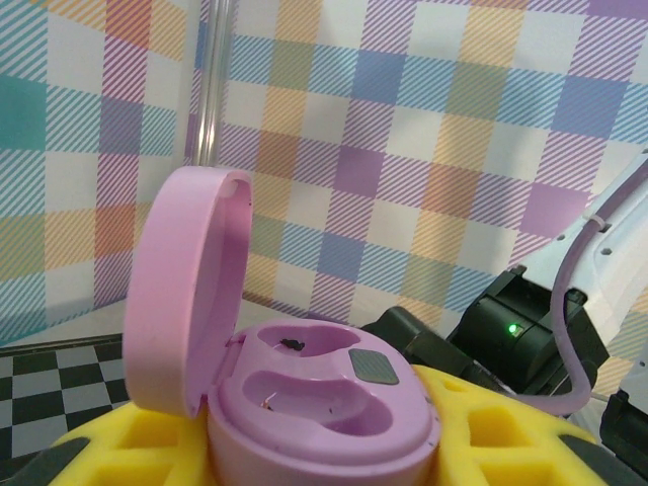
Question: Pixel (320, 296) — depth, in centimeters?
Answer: 84.5cm.

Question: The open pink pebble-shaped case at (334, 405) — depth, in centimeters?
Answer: 7.5cm.

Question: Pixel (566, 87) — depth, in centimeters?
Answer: 64.3cm.

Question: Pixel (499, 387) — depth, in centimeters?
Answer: 24.7cm.

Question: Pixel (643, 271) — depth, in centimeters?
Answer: 26.0cm.

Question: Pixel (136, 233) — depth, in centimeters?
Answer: 74.9cm.

